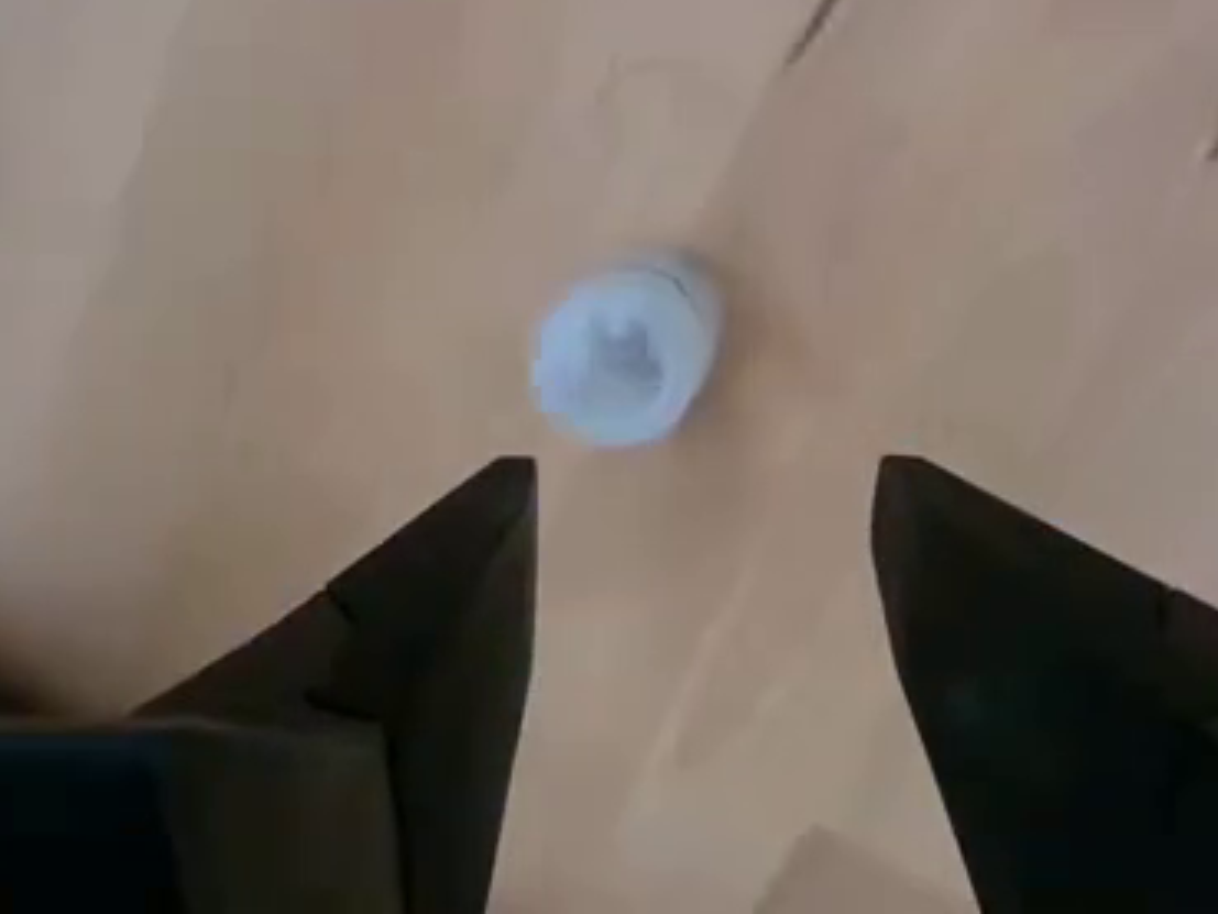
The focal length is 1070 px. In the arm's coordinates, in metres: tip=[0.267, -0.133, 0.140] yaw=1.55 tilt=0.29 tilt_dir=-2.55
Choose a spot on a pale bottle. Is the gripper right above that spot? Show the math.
Pale bottle: pixel (625, 351)
Going straight down, the gripper lands at: (755, 341)
Error right in the image ≈ -0.023 m
Error up in the image ≈ 0.006 m
Image right, in the arm's axes = (cos(yaw), sin(yaw)) = (cos(1.55), sin(1.55)) = (0.021, 1.000)
Image up, in the arm's axes = (-sin(yaw), cos(yaw)) = (-1.000, 0.021)
Move = error right × image right + error up × image up = -0.023 × (0.021, 1.000) + 0.006 × (-1.000, 0.021) = (-0.006, -0.023) m
Goal = tip + move = (0.267, -0.133) + (-0.006, -0.023) = (0.261, -0.156) m
Distance to move = √((-0.006)² + (-0.023)²) = 0.024 m
Lined up (within 0.02 m)? 0.024 ≥ 0.02, so no
